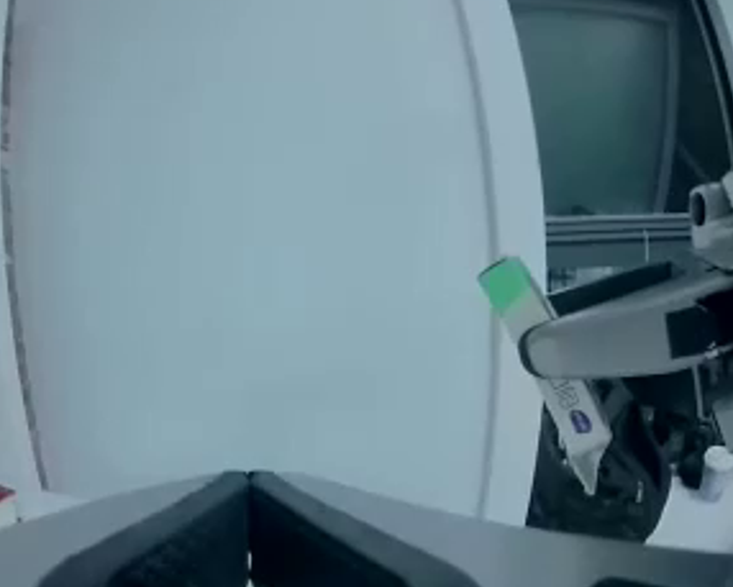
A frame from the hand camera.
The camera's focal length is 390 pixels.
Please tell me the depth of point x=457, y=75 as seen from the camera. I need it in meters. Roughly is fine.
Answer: About 0.71 m
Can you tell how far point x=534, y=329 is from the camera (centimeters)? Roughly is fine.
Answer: About 18 cm
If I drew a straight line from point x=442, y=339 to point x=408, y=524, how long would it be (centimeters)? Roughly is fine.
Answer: About 68 cm
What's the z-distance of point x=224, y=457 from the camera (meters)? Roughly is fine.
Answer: About 0.74 m
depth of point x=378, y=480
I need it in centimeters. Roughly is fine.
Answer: About 77 cm
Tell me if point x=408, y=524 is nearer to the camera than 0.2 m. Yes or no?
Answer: Yes
